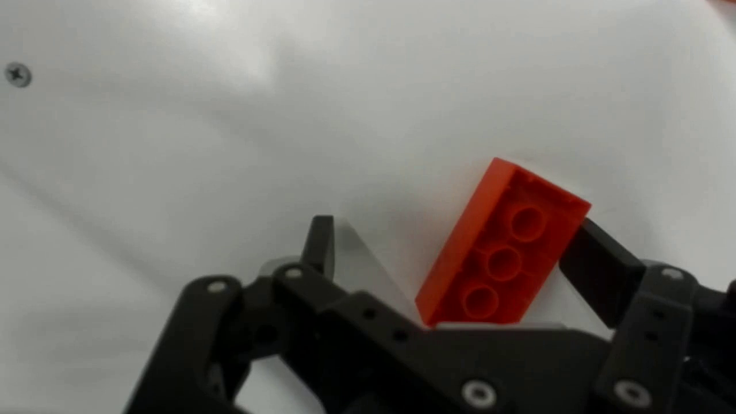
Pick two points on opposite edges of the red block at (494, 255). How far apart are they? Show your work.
Physical size ≈ 3.7 cm
Opposite edges: (452, 232), (543, 283)
Size in the image = sqrt((543 - 452)^2 + (283 - 232)^2) = 104 px
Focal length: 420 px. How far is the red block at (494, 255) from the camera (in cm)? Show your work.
Depth = focal length * physical size / size in the image = 420 * 3.7 / 104 = 14.9 cm
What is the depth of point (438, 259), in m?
0.170
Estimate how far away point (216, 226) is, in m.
0.161
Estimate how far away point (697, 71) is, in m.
0.159
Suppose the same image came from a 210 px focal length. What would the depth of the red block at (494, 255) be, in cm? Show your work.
Depth = focal length * physical size / size in the image = 210 * 3.7 / 104 = 7.5 cm
